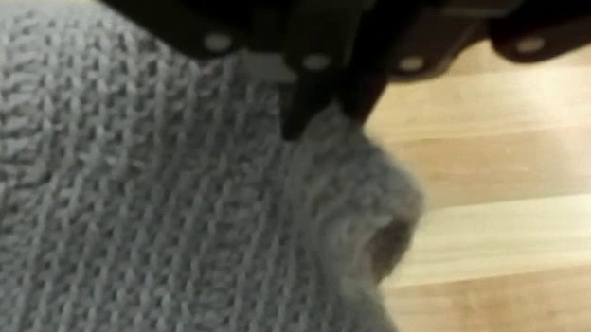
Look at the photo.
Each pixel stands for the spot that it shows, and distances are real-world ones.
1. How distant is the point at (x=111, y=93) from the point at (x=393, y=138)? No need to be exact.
approximately 12 cm
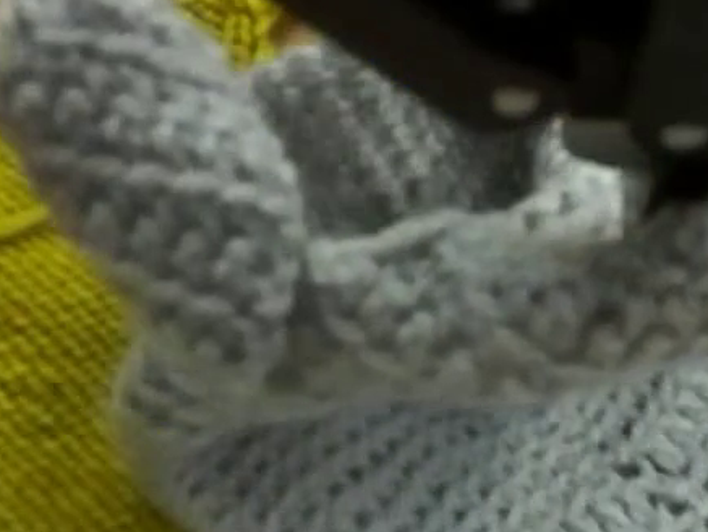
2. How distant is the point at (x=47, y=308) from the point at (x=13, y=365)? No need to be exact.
approximately 1 cm
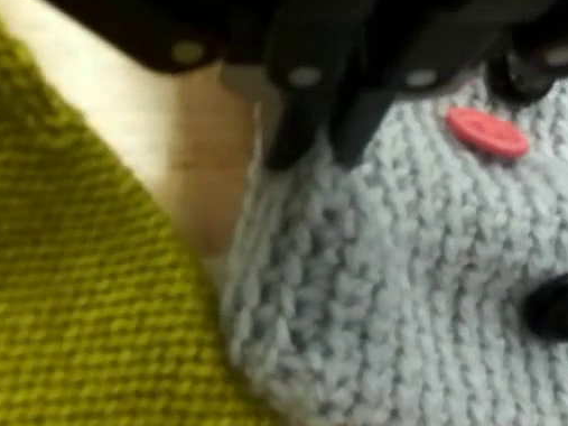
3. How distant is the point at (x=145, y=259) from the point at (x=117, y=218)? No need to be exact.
approximately 1 cm
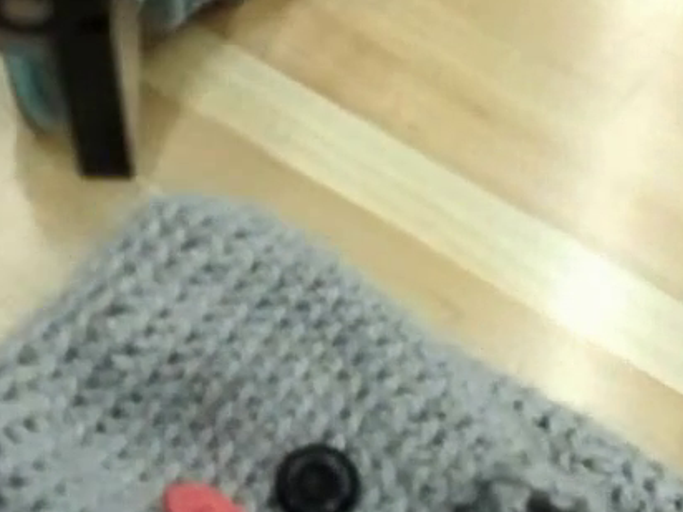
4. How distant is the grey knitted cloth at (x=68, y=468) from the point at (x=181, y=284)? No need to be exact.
approximately 4 cm
